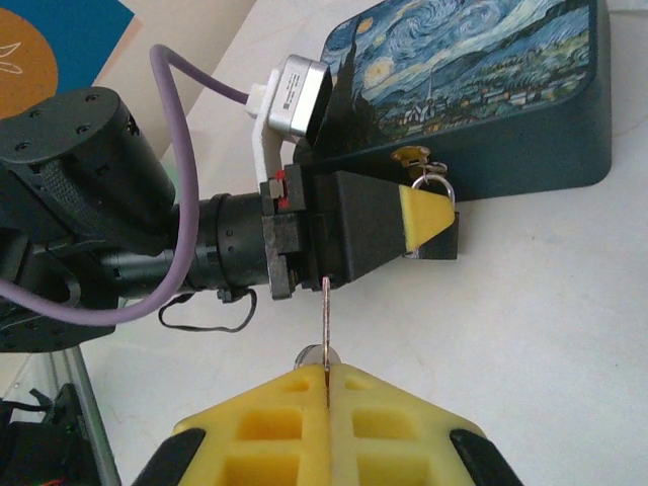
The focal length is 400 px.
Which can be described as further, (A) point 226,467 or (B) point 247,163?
(B) point 247,163

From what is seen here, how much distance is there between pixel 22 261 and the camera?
19.6 centimetres

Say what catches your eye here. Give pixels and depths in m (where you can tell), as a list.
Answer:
- key [325,309]
- tin box [476,62]: 0.196 m

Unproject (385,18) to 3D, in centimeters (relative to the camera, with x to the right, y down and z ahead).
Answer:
(4.3, -14.7, 25.9)

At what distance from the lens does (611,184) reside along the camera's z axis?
20.5 centimetres

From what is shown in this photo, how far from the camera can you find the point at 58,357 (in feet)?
1.95

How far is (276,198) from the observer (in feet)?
0.65

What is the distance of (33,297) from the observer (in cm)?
18.8

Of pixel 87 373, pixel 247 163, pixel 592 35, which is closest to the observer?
pixel 592 35

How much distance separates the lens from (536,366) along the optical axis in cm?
19.4

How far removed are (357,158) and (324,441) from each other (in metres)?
0.18

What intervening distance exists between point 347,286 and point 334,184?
4.48 inches

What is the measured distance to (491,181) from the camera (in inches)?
8.83

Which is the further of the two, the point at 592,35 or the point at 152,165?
the point at 152,165

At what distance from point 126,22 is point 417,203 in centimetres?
64.1

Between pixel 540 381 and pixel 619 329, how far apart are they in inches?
1.66

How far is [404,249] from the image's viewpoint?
0.21 meters

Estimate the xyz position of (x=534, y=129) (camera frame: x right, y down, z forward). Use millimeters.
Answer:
(95, -50, 176)
